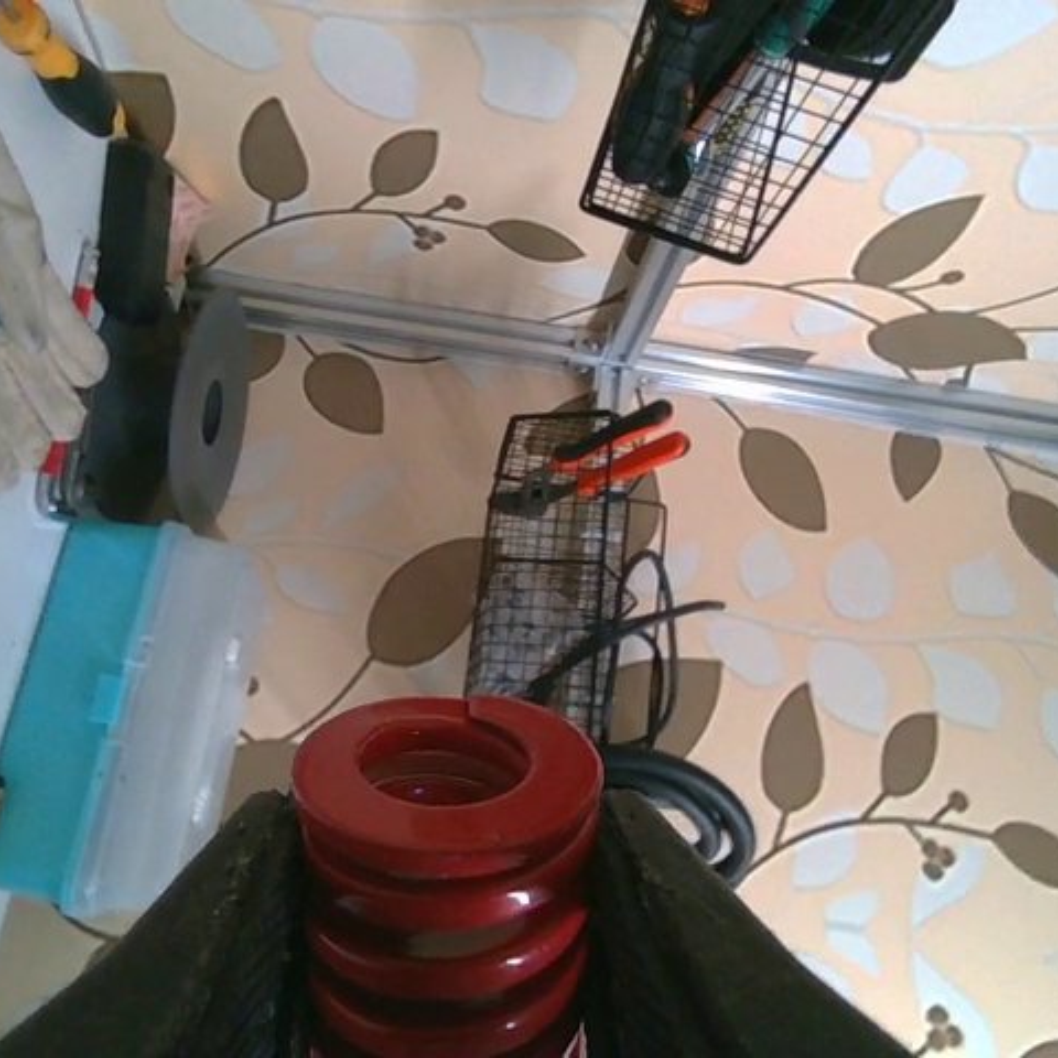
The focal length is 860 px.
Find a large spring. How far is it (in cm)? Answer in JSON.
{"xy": [408, 959], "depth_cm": 7.9}
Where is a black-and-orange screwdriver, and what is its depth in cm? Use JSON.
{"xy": [80, 93], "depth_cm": 49.4}
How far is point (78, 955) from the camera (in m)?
0.66
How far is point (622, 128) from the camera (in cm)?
38.7
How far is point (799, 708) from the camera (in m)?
0.76
